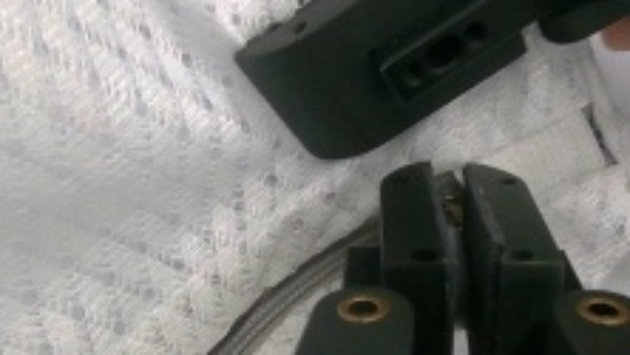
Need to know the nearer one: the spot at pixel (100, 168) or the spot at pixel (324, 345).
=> The spot at pixel (324, 345)
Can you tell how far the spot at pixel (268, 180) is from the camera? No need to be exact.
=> 0.12 m
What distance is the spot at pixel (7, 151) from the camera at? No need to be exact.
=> 0.11 m
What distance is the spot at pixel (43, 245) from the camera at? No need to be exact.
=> 0.11 m
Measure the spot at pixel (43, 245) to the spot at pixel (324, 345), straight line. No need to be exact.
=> 0.06 m
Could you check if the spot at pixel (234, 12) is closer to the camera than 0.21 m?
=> Yes
